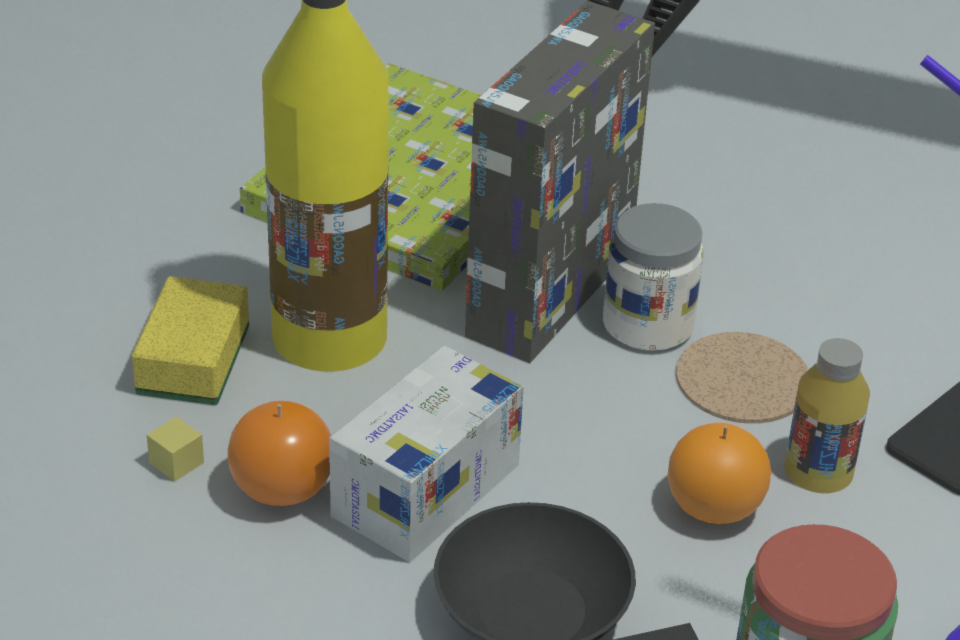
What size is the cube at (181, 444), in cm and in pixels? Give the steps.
Actual size ≈ 4.2 cm
Edge pixels: (151, 464), (199, 433)
Size in pixels = √((199 − 151)² + (464 − 433)²) = 57 px
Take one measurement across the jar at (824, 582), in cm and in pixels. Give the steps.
Actual size ≈ 8.6 cm
Edge pixels: (746, 582), (896, 582)
Size in pixels = 896 − 746 = 150 px
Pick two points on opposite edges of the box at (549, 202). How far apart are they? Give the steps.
Actual size ≈ 25.6 cm
Edge pixels: (534, 358), (568, 17)
Size in pixels = √((568 − 534)² + (358 − 17)²) = 343 px
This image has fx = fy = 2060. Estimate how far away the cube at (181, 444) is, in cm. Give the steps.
Depth = focal length × actual size / size in pixels = 2060 × 4.2 / 57 = 151.8 cm
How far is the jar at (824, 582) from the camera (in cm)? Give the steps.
Depth = focal length × actual size / size in pixels = 2060 × 8.6 / 150 = 118.1 cm
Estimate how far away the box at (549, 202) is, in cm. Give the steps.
Depth = focal length × actual size / size in pixels = 2060 × 25.6 / 343 = 153.7 cm
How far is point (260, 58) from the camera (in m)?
1.878
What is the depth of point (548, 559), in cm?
138.7
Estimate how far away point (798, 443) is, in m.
1.444
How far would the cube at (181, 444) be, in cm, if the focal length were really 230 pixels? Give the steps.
Depth = focal length × actual size / size in pixels = 230 × 4.2 / 57 = 16.9 cm
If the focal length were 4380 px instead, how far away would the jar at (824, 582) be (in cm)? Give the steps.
Depth = focal length × actual size / size in pixels = 4380 × 8.6 / 150 = 251.1 cm
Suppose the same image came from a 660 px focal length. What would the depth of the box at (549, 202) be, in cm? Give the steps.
Depth = focal length × actual size / size in pixels = 660 × 25.6 / 343 = 49.3 cm
